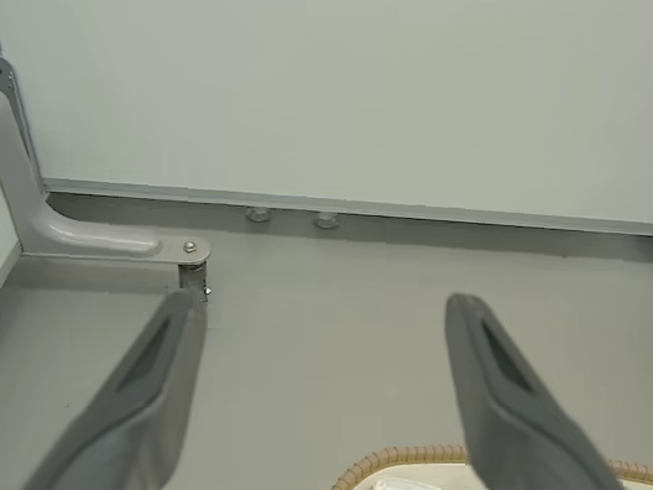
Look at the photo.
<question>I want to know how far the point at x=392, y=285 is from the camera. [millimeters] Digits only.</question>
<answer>791</answer>
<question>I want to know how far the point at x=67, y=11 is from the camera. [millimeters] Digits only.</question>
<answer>636</answer>
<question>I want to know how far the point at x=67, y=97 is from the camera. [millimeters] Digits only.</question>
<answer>693</answer>
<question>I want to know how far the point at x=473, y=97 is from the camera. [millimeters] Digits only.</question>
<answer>707</answer>
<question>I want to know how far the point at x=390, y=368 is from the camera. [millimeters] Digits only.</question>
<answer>680</answer>
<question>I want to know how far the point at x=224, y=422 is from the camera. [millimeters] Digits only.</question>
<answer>602</answer>
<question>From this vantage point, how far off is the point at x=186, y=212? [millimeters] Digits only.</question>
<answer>869</answer>
